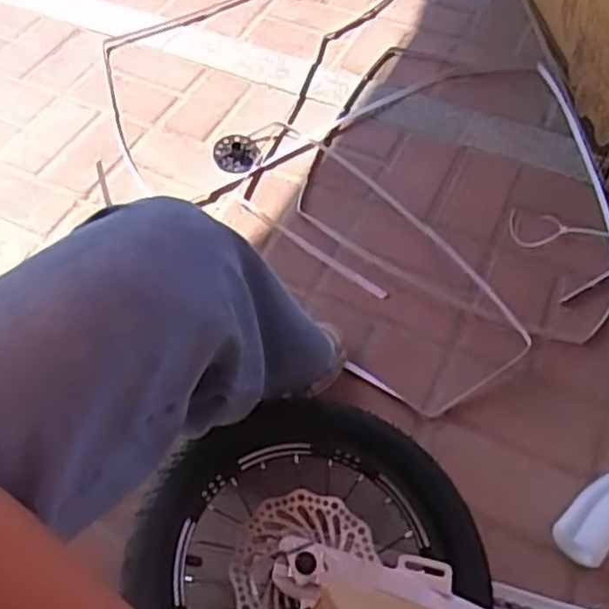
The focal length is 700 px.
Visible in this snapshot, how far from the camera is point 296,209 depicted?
3.568 feet

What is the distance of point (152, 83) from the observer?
123.9cm

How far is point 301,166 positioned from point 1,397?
31.47 inches

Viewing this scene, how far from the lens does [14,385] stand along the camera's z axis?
0.398 m

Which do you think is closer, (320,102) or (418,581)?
(418,581)

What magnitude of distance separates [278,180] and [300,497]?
571mm

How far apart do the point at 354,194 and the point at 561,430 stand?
17.68 inches

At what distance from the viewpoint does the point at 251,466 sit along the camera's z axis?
2.436ft

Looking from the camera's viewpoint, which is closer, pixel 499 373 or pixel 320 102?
pixel 499 373

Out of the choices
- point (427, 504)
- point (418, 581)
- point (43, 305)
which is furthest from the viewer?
point (427, 504)

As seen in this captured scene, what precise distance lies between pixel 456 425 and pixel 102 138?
2.348 ft

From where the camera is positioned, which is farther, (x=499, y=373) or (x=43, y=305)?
(x=499, y=373)

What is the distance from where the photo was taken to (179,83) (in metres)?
1.234

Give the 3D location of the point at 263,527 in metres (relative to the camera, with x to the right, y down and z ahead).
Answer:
(-0.041, 0.208, 0.678)

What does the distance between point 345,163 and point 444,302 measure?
0.302 metres

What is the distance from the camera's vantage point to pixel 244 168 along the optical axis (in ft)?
3.648

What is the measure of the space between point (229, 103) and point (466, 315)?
560 millimetres

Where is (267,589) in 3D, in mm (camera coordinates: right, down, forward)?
(-35, 252, 652)

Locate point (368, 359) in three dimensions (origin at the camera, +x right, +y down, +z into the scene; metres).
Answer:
(0.081, 0.069, 0.929)

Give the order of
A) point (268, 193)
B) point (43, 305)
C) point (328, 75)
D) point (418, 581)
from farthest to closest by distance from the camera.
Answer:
1. point (328, 75)
2. point (268, 193)
3. point (418, 581)
4. point (43, 305)

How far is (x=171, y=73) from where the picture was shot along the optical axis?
4.091 ft

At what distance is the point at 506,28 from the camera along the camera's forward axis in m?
1.304

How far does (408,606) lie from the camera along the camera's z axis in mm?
618
